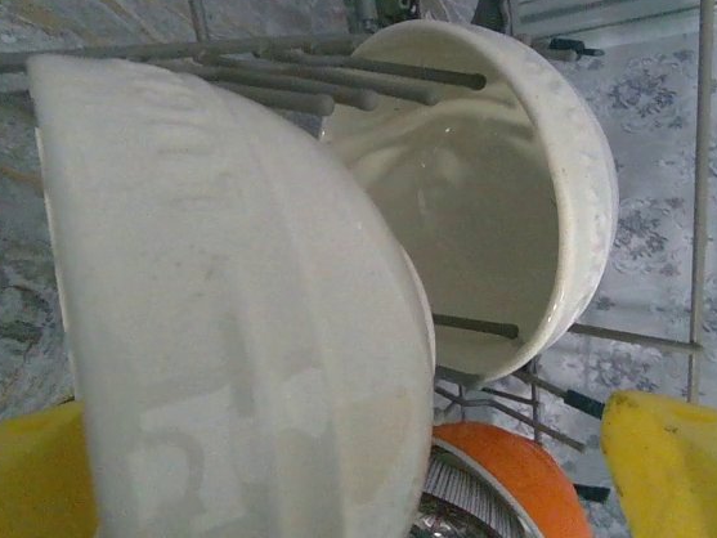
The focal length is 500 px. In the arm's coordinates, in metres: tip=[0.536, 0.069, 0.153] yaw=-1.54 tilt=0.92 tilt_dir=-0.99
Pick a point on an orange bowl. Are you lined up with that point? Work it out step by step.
Orange bowl: at (527, 480)
Spot straight below the gripper: (87, 328)
Error right in the image ≈ 0.133 m
Error up in the image ≈ -0.073 m
Image right, in the arm's axes = (cos(yaw), sin(yaw)) = (cos(-1.54), sin(-1.54)) = (0.031, -1.000)
Image up, in the arm's axes = (-sin(yaw), cos(yaw)) = (1.000, 0.031)
Move = error right × image right + error up × image up = 0.133 × (0.031, -1.000) + (-0.073) × (1.000, 0.031) = (-0.069, -0.135) m
Goal = tip + move = (0.536, 0.069) + (-0.069, -0.135) = (0.467, -0.066) m
Distance to move = √((-0.069)² + (-0.135)²) = 0.152 m
Lined up (within 0.02 m)? 0.152 ≥ 0.02, so no
